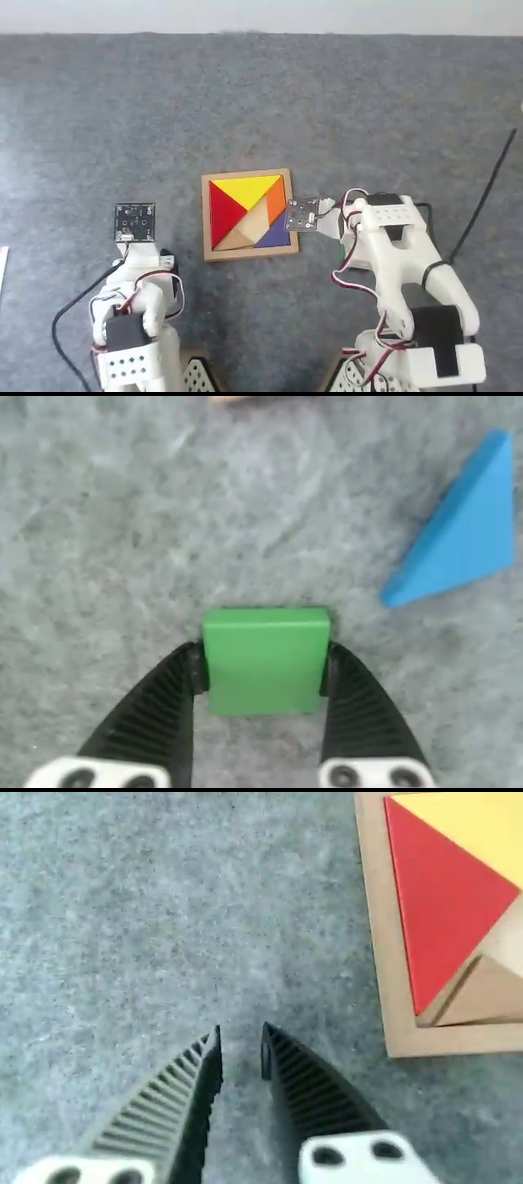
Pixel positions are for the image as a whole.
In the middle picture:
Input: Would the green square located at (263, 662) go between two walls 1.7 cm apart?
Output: No
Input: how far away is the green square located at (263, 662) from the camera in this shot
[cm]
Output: 10.7 cm
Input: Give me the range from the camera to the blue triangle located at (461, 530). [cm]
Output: 9.0 cm
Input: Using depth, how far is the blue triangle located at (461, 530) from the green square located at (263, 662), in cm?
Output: 6.2 cm
